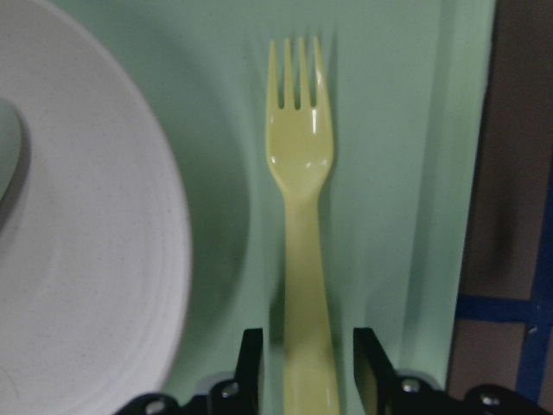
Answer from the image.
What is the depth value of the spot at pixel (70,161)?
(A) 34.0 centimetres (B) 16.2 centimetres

B

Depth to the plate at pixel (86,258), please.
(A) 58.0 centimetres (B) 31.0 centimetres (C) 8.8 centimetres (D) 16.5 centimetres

D

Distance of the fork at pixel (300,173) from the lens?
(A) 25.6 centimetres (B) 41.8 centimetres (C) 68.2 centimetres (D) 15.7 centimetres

D

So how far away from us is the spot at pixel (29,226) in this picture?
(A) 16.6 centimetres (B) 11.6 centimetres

A

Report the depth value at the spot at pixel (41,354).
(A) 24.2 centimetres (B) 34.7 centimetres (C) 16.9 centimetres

C

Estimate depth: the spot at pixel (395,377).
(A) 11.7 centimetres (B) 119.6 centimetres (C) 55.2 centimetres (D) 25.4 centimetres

A

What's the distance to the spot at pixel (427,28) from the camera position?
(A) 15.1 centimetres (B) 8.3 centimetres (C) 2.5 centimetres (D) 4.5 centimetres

A

